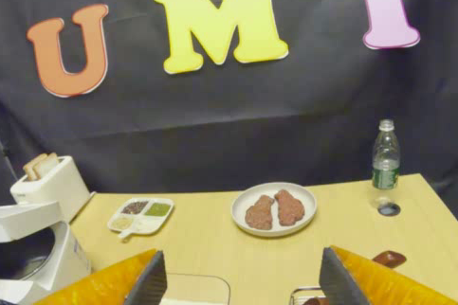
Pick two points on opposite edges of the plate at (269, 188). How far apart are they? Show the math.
Actual size: about 20.5 cm
Edges: (231, 209), (316, 209)
Apparent size = 316 - 231 = 85 px
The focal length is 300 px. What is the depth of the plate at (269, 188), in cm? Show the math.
Distance = focal length * actual size / apparent size = 300 * 20.5 / 85 = 72.4 cm
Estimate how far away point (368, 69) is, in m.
0.798
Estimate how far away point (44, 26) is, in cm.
77.1
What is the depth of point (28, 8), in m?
0.721
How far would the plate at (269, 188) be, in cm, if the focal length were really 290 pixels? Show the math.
Distance = focal length * actual size / apparent size = 290 * 20.5 / 85 = 69.9 cm
